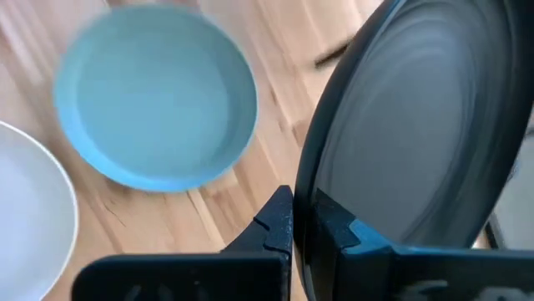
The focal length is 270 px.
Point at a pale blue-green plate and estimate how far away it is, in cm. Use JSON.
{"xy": [154, 91], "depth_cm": 27.8}
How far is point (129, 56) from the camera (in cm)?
27.0
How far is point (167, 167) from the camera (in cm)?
27.9
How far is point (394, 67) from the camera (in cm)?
12.4
